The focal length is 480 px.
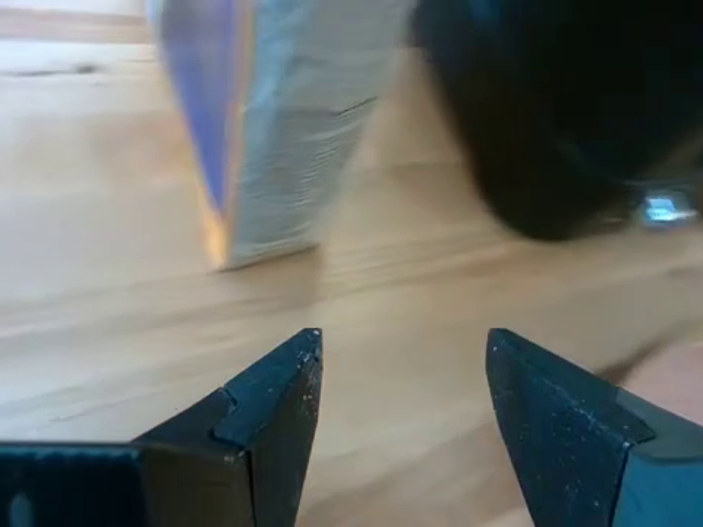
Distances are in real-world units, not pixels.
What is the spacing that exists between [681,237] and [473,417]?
0.671 feet

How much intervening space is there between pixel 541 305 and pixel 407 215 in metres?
0.086

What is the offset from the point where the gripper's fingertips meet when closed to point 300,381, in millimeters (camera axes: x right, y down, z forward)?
(-22, 0, -28)

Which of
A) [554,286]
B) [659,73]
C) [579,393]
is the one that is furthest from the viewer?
[554,286]

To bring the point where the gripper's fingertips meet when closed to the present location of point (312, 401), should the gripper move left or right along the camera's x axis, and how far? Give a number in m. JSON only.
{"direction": "left", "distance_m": 0.021}

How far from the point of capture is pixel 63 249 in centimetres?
19.9

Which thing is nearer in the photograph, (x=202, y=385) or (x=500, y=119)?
(x=202, y=385)

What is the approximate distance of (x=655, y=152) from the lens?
19.4 centimetres

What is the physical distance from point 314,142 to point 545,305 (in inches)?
6.81

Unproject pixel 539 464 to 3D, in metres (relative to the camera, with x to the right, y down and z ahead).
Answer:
(0.032, 0.035, 0.080)

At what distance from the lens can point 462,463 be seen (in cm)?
20.5

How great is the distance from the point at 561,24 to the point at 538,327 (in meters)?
0.144

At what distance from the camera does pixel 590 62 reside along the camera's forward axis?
0.629 feet

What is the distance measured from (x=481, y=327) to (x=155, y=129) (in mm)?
187

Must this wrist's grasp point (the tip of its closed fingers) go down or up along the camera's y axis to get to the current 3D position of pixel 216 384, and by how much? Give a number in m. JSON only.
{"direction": "down", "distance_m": 0.029}

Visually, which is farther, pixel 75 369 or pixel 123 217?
pixel 123 217

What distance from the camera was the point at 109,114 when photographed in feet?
0.756

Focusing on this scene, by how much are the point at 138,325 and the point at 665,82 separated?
0.224m

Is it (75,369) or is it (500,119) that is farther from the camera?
(500,119)

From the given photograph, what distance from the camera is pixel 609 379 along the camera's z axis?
244 millimetres

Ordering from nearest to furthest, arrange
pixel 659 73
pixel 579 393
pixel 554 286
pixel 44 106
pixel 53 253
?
pixel 579 393 → pixel 659 73 → pixel 53 253 → pixel 44 106 → pixel 554 286

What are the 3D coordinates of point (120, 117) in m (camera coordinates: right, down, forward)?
(-0.111, -0.070, 0.231)

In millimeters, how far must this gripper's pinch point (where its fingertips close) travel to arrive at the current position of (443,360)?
121

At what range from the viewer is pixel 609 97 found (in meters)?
0.189

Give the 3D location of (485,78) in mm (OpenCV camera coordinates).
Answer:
(71, -98, 250)

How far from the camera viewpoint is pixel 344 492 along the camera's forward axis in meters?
0.188

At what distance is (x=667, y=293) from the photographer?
0.919ft
